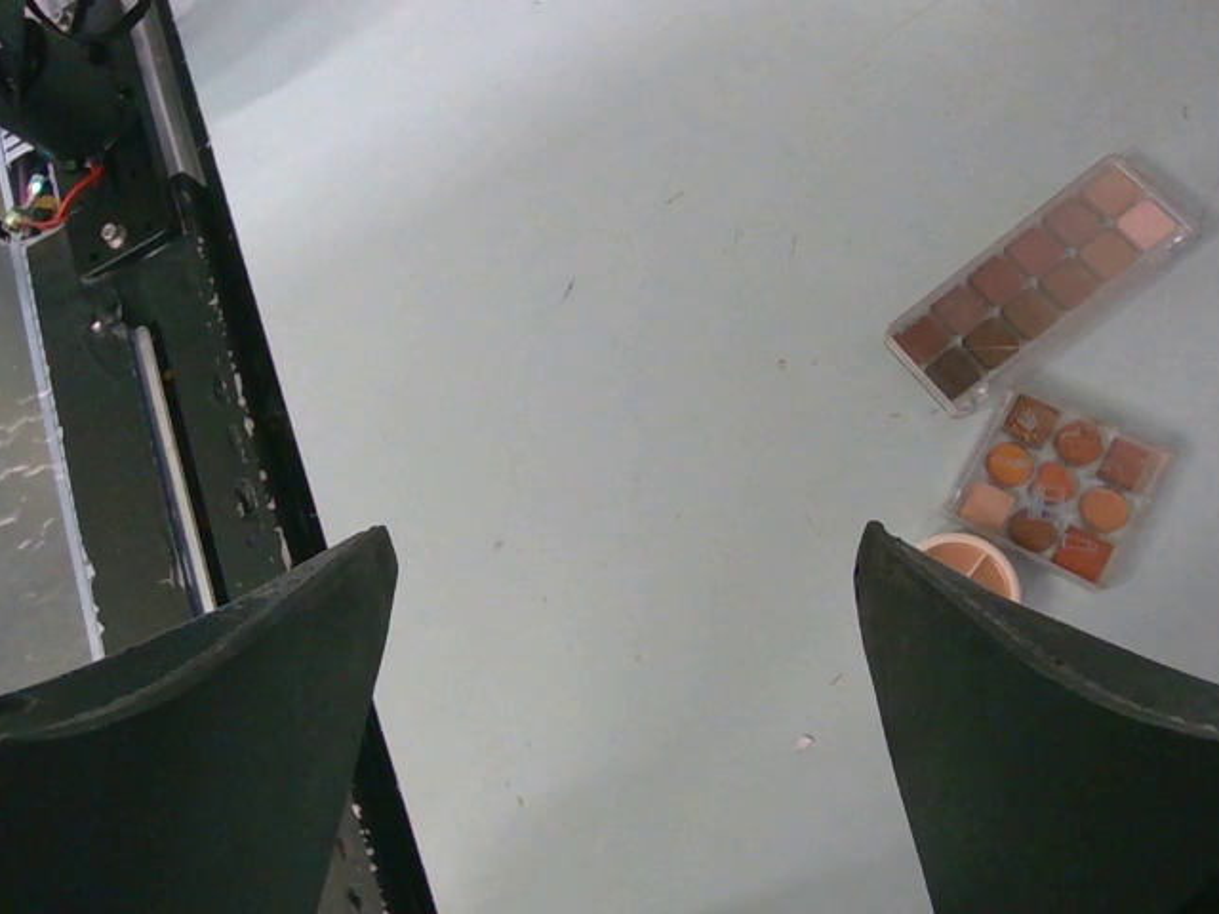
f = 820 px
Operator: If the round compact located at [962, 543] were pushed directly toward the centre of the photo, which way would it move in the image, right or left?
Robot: left
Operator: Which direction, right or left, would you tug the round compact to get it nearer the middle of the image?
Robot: left
